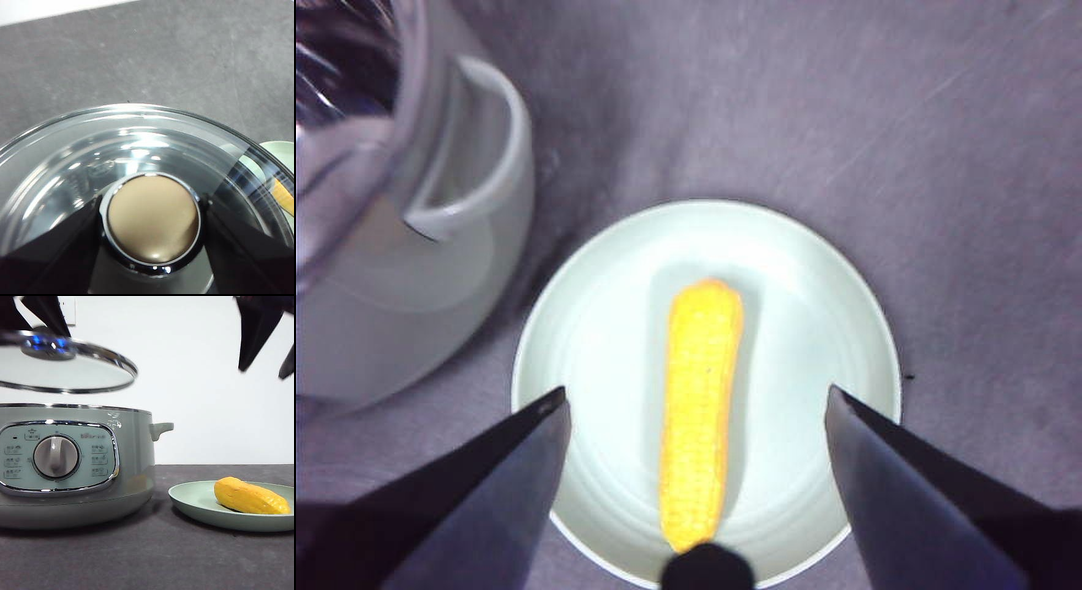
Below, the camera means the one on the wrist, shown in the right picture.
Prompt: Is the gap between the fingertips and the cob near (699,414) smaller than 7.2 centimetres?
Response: No.

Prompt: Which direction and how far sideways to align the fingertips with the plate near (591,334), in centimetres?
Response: Left 6.1 centimetres.

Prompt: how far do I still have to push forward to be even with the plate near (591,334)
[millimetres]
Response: Approximately 172 millimetres.

